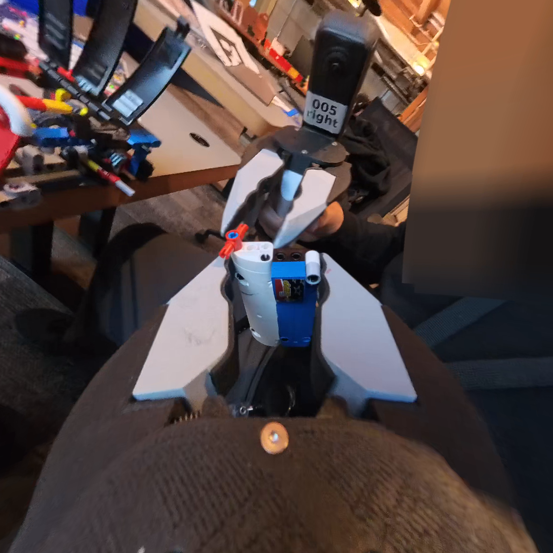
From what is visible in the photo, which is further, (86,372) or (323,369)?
(86,372)

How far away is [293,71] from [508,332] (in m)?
5.821

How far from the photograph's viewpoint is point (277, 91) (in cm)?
85.6

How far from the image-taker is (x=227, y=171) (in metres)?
0.409

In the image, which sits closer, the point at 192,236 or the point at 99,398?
the point at 99,398

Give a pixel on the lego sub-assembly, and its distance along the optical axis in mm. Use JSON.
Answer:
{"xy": [276, 296], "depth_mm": 126}

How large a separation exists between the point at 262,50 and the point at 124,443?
5021mm

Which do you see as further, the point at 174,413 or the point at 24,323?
the point at 24,323

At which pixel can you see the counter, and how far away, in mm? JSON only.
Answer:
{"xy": [185, 143], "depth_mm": 355}

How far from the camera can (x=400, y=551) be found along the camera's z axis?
0.037m

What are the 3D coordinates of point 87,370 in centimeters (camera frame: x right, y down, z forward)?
(-53.6, 26.8, 66.0)

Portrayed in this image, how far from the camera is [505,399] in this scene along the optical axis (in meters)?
0.142

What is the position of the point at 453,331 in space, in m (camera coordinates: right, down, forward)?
(0.141, 0.044, 0.184)

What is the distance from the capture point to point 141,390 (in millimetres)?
63

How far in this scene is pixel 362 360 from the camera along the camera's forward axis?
71mm

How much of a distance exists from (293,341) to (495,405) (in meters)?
0.130

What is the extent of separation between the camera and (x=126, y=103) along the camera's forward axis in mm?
189

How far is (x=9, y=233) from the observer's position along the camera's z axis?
68.0 cm

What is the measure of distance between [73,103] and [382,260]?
15.52 inches
